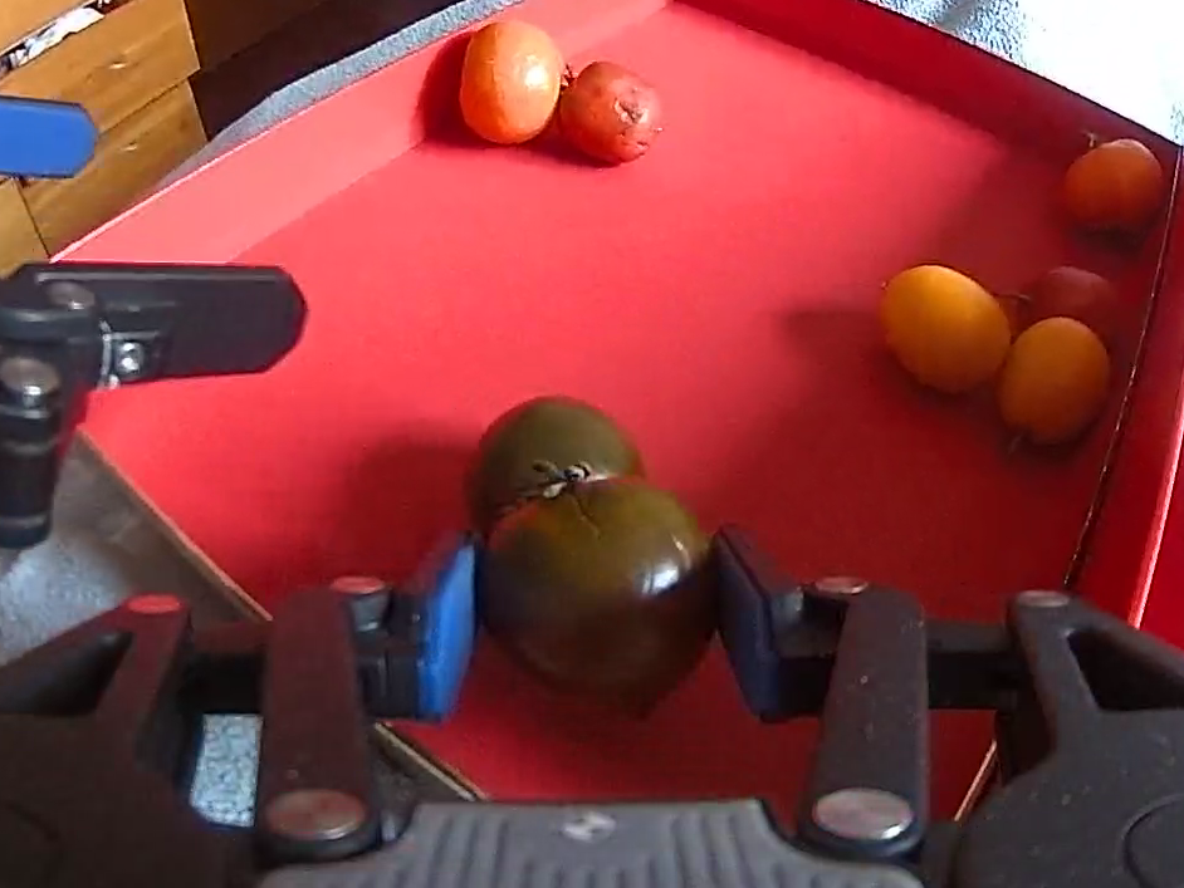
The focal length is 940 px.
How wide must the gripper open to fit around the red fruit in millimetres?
35 millimeters.

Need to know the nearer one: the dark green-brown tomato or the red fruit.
The dark green-brown tomato.

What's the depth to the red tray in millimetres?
266 millimeters.

